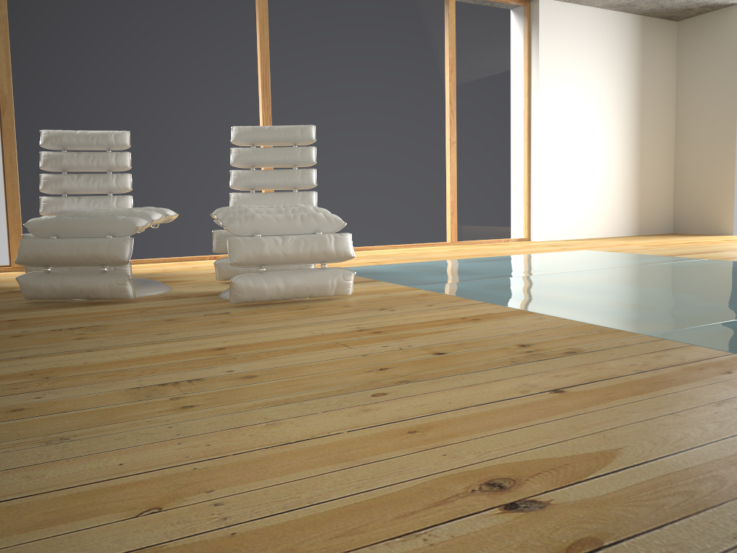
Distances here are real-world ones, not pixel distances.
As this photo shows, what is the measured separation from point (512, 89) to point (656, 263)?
292 cm

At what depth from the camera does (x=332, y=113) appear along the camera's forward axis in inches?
220

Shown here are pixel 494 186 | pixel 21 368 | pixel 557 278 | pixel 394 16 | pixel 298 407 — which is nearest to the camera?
pixel 298 407

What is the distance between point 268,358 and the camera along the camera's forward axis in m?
1.82

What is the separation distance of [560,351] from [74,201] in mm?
3464

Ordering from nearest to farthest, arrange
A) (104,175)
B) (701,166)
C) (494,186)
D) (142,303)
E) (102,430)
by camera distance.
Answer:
1. (102,430)
2. (142,303)
3. (104,175)
4. (494,186)
5. (701,166)

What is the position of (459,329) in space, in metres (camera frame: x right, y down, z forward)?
(0.31, 0.25, 2.18)

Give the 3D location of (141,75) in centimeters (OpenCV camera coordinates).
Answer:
(-172, -137, 484)

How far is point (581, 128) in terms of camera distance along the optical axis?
22.3 ft

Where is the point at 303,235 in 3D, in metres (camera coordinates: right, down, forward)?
(-0.29, -0.10, 2.85)

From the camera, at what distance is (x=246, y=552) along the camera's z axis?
2.65ft

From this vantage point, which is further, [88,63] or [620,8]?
[620,8]

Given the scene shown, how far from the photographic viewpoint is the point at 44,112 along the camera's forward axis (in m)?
4.55

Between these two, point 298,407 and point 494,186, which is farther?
point 494,186

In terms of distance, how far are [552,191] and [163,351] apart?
17.9 feet

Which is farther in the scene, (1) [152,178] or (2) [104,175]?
(1) [152,178]

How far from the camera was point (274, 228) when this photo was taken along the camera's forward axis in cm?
286

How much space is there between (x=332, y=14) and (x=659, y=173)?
4296 millimetres

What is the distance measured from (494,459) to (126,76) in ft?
15.0

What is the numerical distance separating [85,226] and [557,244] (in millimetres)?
4429

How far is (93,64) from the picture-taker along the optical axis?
4681 mm

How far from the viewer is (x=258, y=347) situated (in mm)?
1966

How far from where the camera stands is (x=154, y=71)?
192 inches
